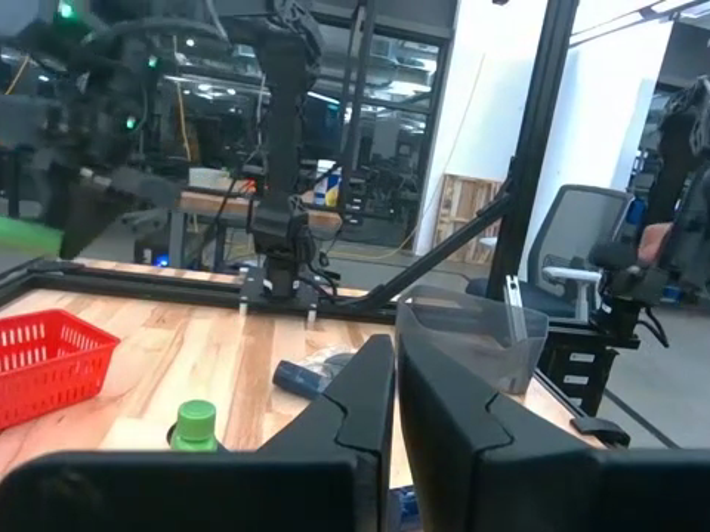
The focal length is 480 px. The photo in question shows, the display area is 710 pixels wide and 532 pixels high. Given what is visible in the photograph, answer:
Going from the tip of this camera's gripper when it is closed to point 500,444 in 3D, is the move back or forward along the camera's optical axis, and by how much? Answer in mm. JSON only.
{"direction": "back", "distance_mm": 51}

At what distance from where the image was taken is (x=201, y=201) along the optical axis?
188.2 centimetres

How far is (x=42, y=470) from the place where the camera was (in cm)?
3.4

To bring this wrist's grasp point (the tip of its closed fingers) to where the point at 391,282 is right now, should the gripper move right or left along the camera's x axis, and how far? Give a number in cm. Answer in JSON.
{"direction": "right", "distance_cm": 4.9}

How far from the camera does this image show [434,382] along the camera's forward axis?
79 millimetres

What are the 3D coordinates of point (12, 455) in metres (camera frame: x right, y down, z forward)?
(-0.266, 0.148, 0.366)

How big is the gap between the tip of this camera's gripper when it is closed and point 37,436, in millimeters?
413

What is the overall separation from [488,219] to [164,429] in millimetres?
556

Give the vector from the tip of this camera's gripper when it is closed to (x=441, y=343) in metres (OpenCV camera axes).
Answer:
(0.101, 0.080, 0.505)

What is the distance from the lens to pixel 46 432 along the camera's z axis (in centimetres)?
39.9

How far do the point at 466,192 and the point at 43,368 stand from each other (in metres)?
3.939

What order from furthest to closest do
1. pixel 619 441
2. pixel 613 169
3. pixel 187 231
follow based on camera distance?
pixel 613 169 → pixel 187 231 → pixel 619 441

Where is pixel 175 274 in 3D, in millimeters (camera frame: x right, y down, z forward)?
(-318, 14, 845)

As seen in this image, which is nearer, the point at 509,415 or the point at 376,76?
the point at 509,415

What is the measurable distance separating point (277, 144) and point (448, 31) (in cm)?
371.0

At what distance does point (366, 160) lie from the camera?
417.6cm

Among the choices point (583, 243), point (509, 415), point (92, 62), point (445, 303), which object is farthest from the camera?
point (583, 243)

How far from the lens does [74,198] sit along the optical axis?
0.403 metres

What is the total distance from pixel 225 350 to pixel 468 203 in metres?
3.717

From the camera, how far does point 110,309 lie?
672 mm

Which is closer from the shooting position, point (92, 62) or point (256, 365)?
point (92, 62)

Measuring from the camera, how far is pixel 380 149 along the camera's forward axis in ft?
13.688

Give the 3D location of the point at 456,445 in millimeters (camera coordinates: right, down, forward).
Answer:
(14, 25, 65)

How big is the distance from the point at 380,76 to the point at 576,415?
3952 millimetres

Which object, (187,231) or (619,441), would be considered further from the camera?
(187,231)

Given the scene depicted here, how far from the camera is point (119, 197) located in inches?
16.12

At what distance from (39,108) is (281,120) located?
348 mm
